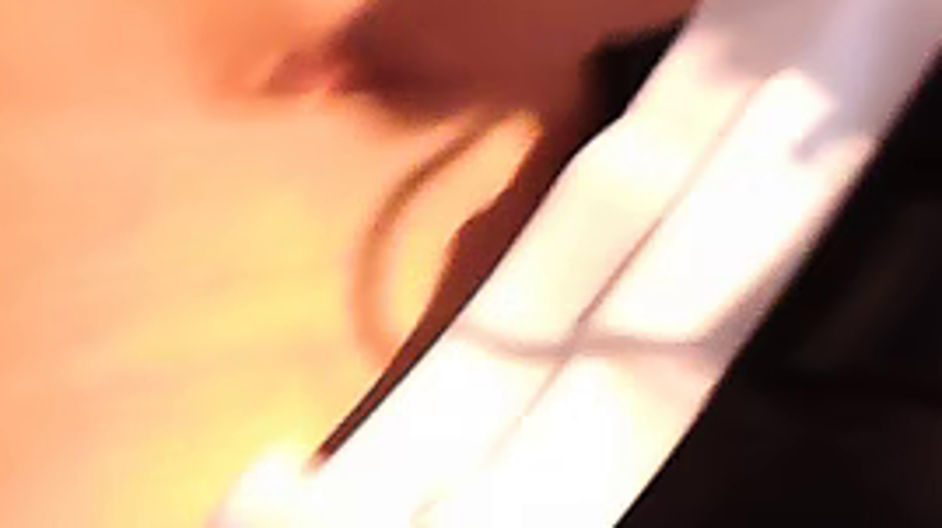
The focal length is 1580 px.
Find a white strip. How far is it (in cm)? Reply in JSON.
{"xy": [789, 22], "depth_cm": 33.0}
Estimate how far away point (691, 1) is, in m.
0.400
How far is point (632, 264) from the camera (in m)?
0.317
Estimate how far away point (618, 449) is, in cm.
30.3
